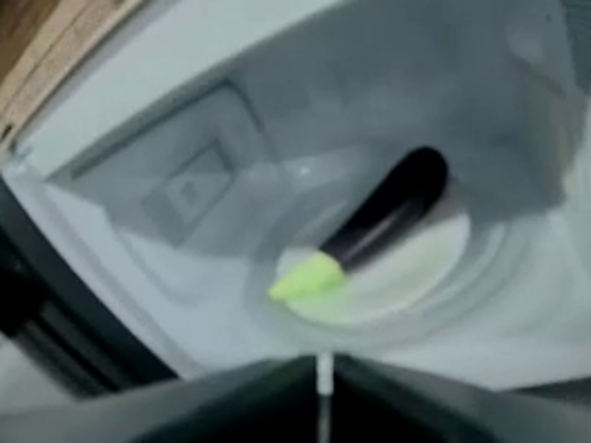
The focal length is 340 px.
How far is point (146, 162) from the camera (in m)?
0.25
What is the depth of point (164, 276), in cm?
24.3
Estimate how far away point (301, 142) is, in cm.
40.3
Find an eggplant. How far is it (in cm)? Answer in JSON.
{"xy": [413, 186], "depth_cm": 22.9}
